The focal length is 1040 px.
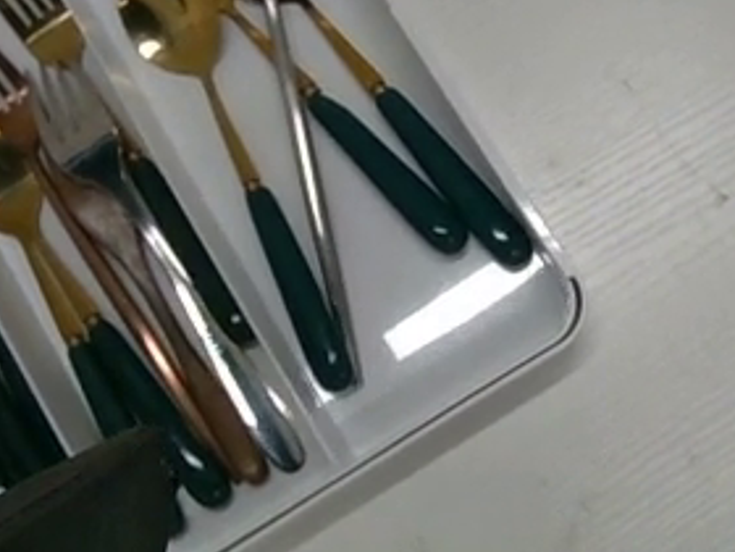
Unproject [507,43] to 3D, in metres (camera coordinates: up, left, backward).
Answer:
(0.091, -0.055, -0.405)

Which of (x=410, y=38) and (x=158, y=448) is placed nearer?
(x=158, y=448)

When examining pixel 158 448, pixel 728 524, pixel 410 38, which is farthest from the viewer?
pixel 410 38

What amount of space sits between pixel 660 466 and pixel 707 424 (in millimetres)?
24

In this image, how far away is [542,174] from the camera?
39.5 centimetres

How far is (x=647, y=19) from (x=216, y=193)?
0.180 m

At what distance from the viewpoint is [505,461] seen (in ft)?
1.263

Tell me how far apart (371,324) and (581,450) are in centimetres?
9.2

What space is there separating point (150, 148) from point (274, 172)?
47mm

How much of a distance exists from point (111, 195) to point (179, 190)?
25 millimetres

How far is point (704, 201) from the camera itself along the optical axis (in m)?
0.383

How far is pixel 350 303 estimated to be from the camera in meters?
0.397

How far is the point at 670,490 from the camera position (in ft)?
1.221

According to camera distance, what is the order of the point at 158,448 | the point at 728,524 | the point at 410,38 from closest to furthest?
the point at 158,448
the point at 728,524
the point at 410,38

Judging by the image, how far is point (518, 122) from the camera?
40.0 centimetres

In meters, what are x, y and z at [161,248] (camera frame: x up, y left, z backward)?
(0.010, 0.077, -0.408)

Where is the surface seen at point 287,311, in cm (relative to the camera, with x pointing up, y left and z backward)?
(-1.3, 2.9, -39.4)

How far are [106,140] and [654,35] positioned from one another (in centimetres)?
21.4

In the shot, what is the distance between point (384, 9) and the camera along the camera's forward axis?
0.412 meters

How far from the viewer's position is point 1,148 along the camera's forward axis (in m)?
0.424

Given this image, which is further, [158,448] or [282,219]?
[282,219]

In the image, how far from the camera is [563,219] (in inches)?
15.41
